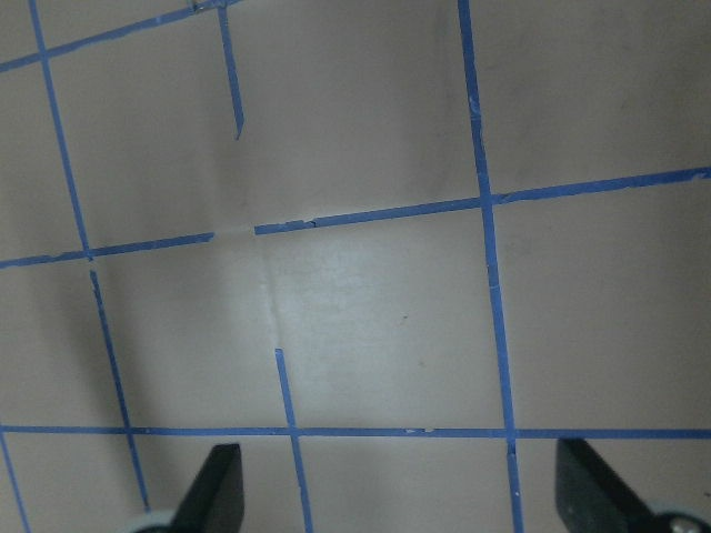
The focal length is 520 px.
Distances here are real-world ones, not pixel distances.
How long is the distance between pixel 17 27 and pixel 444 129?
0.528 meters

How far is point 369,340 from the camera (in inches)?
21.89

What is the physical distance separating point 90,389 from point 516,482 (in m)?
0.544

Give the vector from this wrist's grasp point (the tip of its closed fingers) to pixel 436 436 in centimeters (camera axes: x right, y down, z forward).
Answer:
(7.2, 12.5, 39.4)

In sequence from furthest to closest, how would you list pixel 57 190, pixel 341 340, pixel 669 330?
pixel 57 190
pixel 341 340
pixel 669 330

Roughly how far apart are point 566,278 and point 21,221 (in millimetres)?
660

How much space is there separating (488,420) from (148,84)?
518 mm

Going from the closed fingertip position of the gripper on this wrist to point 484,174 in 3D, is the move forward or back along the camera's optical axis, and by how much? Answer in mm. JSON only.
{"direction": "forward", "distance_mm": 330}

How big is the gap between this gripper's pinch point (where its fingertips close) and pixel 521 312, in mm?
375

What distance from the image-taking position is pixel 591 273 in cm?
47.9

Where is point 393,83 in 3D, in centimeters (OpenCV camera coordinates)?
(3.5, -17.7, 49.9)

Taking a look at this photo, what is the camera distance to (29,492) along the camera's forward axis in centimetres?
76.3

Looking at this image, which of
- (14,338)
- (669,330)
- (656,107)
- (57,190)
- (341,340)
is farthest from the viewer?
(14,338)

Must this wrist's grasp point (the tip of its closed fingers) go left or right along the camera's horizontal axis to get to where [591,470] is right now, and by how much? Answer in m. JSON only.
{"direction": "right", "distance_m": 0.045}

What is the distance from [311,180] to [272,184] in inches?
1.78

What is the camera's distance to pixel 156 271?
0.620 metres

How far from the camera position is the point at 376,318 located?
0.549 metres

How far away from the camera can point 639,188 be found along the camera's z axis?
1.492 ft

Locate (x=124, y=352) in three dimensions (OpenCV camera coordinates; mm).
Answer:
(-296, 109, 657)

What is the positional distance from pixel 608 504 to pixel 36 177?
722mm

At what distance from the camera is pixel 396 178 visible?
51.6 cm

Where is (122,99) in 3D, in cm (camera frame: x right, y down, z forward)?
(-26.8, -19.1, 58.9)

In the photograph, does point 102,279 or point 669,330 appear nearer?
point 669,330

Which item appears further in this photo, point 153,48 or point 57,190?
point 57,190

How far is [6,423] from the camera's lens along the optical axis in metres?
0.748

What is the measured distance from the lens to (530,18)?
1.493 feet

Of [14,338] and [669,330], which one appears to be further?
[14,338]
